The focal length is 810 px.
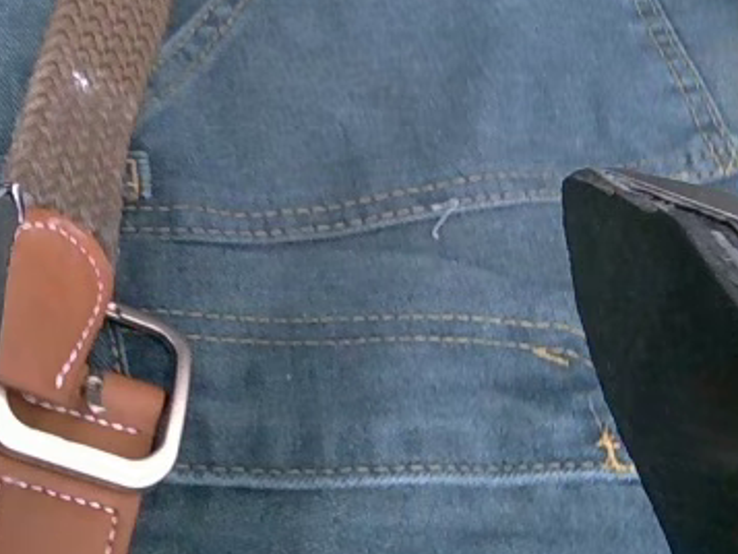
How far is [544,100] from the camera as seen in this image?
9.77 inches

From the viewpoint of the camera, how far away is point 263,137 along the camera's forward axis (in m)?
0.22

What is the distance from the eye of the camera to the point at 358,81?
23.3 centimetres

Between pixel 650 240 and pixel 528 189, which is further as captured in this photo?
pixel 528 189

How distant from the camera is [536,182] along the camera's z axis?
0.23m

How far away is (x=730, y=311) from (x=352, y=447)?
0.12 metres

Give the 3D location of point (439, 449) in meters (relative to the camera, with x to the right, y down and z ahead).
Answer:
(0.014, 0.036, 0.180)

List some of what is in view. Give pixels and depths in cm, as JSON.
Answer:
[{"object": "buckle", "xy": [135, 410], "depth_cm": 13.6}, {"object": "belt", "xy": [87, 91], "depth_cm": 15.9}, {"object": "shorts", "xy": [476, 172], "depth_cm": 22.6}]

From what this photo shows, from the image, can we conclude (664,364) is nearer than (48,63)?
Yes

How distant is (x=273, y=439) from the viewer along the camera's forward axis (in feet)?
0.57

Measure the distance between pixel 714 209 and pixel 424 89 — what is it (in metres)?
0.16

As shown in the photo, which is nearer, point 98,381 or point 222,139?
point 98,381

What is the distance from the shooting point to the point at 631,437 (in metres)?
0.09

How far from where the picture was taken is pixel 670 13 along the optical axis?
28.1cm

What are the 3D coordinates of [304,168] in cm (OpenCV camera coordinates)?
(-1.7, -2.9, 21.4)

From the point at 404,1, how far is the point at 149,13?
93 mm

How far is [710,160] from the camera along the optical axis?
0.26 metres
